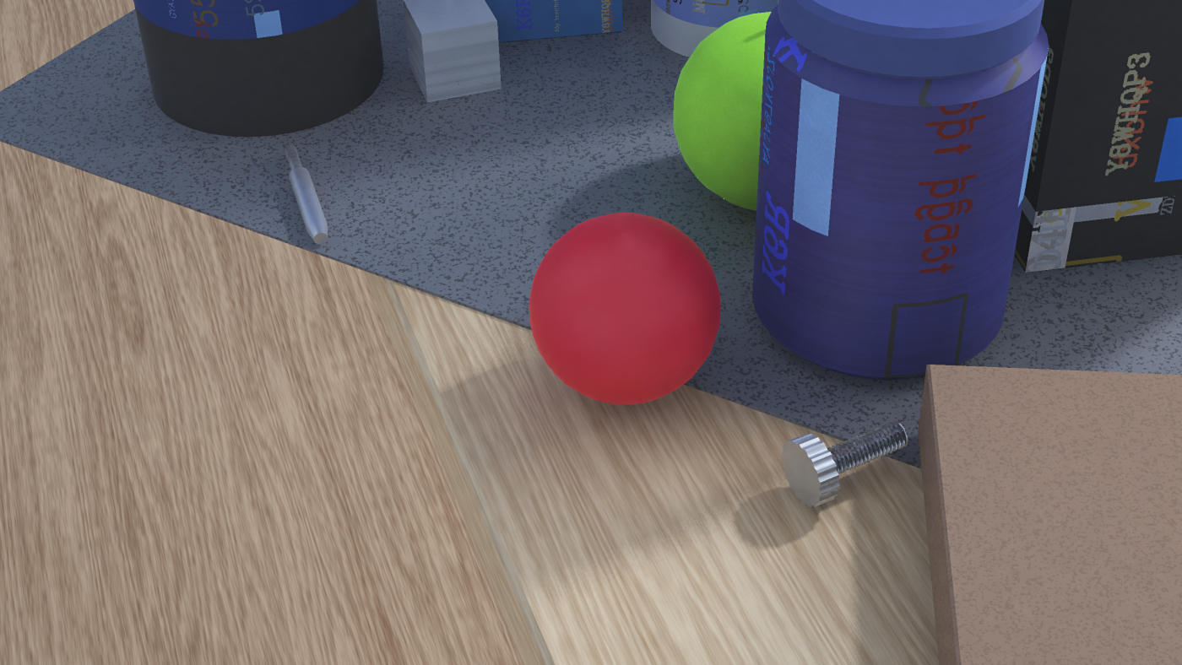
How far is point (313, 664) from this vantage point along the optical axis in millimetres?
1642

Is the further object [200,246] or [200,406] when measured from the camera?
[200,246]

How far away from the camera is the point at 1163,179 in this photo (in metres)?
0.53

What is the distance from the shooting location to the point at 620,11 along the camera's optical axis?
2.203 feet

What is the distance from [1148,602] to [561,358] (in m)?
0.17

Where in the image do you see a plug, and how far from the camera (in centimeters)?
(306, 197), 57.8 centimeters

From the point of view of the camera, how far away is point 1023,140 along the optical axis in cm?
46.8

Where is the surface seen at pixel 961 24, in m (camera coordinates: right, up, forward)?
(0.094, 0.078, 0.435)

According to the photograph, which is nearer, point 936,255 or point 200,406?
point 936,255

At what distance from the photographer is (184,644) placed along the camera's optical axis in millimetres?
1665

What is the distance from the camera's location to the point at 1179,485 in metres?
0.43

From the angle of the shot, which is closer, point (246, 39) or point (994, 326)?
point (994, 326)

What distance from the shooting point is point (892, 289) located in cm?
48.0

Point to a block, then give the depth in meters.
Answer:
(452,47), 0.628 meters

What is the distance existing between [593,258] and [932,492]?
4.35 inches

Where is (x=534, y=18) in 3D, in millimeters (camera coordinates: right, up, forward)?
(-22, 122, 668)

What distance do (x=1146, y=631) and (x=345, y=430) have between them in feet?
5.12

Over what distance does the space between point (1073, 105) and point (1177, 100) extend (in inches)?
1.31

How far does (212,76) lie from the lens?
0.61 m
